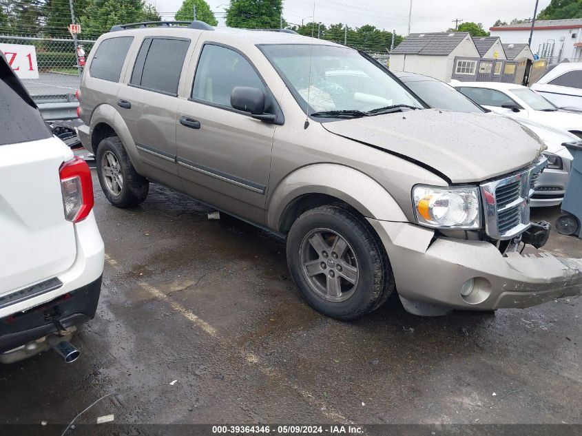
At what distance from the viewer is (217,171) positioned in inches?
158

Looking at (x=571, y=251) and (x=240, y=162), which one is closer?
(x=240, y=162)

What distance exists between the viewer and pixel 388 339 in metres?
3.21

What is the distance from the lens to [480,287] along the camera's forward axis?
2803 millimetres

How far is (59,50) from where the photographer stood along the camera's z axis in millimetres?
10156

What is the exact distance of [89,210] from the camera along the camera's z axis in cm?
237

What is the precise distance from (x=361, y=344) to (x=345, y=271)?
50 cm

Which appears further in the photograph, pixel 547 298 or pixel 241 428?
pixel 547 298

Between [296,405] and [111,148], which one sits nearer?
[296,405]

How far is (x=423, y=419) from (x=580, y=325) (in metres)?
1.79

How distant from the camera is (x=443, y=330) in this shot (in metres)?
3.35

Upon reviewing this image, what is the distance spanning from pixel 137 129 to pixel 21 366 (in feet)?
8.61

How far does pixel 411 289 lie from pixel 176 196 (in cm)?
398

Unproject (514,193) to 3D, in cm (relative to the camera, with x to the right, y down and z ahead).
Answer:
(148, -16, 312)

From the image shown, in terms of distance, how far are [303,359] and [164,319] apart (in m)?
1.06

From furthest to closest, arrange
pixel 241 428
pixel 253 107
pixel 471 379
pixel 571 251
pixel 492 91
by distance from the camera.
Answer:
pixel 492 91 → pixel 571 251 → pixel 253 107 → pixel 471 379 → pixel 241 428

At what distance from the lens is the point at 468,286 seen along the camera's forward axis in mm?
2793

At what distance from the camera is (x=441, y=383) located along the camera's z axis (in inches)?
110

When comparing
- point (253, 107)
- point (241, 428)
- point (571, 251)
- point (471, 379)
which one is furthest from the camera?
point (571, 251)

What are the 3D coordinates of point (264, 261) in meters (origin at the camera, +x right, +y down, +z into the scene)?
(-0.24, 0.40, 4.34)

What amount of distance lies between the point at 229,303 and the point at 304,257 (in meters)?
0.68

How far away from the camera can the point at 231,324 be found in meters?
3.31

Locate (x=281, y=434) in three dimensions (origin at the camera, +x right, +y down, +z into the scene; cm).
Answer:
(-5, 110, 238)
